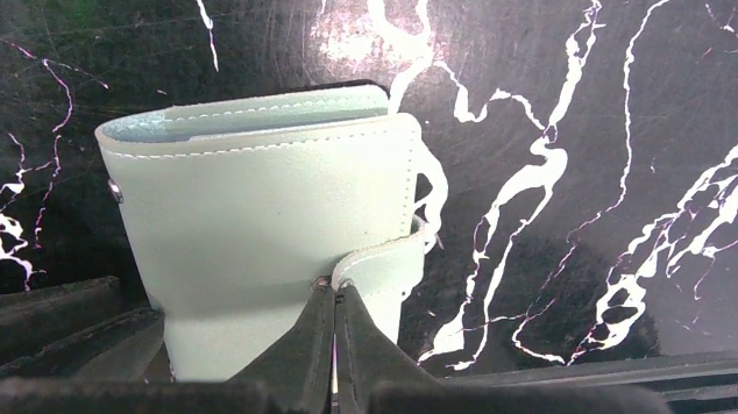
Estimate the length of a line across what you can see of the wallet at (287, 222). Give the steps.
True span ≈ 9.5 cm
Opposite edges: (133, 257), (446, 187)
Span in pixels = √((446 − 133)² + (257 − 187)²) = 321 px
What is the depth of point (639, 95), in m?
0.154
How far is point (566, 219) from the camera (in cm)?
17.8
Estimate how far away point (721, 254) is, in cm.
20.6
